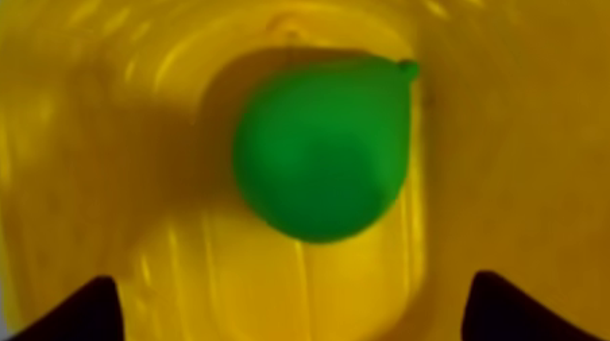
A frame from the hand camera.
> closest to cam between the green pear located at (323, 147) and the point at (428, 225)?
green pear located at (323, 147)
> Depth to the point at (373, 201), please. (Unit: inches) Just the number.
8.4
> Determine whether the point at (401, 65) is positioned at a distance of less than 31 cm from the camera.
yep
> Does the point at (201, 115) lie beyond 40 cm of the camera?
nope
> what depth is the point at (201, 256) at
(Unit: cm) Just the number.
22.9
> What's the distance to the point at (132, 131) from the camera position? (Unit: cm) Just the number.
20.1
